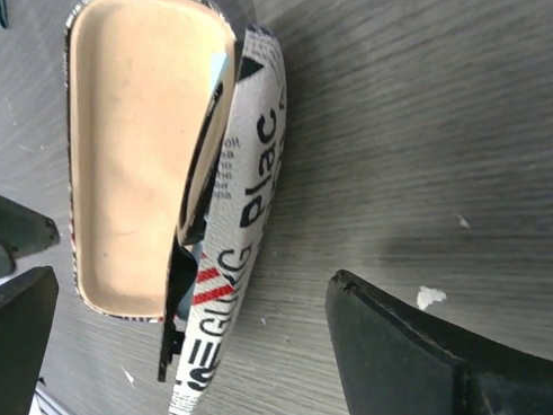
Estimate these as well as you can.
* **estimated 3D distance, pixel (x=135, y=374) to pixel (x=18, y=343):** 259 mm
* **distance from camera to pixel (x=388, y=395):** 107 mm
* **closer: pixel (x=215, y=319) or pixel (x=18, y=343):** pixel (x=18, y=343)
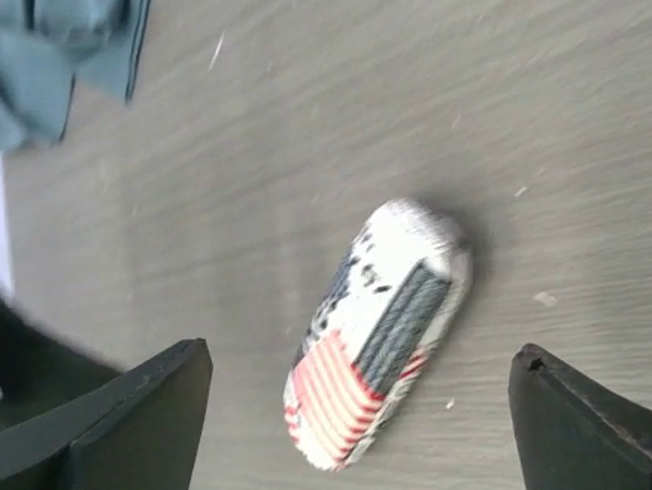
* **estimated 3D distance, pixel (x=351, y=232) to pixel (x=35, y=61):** 402 mm
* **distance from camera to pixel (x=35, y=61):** 613 mm
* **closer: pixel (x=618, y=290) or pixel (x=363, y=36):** pixel (x=618, y=290)
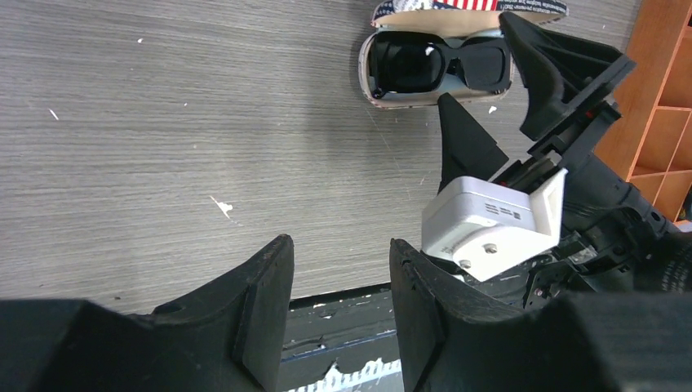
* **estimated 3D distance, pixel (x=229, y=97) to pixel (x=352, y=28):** 109 mm
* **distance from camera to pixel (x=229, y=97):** 255 mm
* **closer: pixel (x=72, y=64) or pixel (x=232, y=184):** pixel (x=72, y=64)
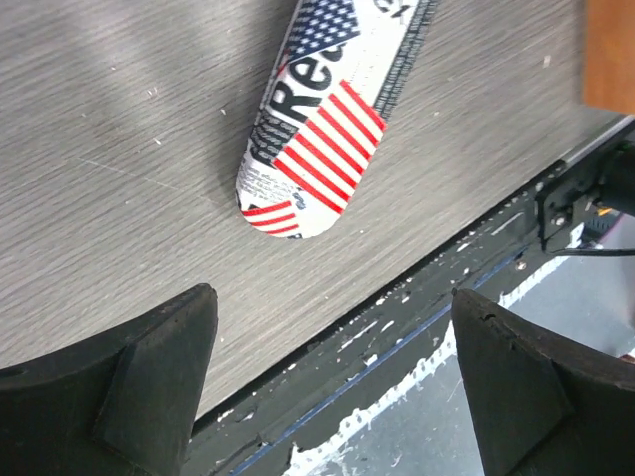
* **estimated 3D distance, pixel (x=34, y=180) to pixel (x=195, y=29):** 96 mm
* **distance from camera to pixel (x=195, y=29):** 196 mm
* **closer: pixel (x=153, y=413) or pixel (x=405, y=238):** pixel (x=153, y=413)
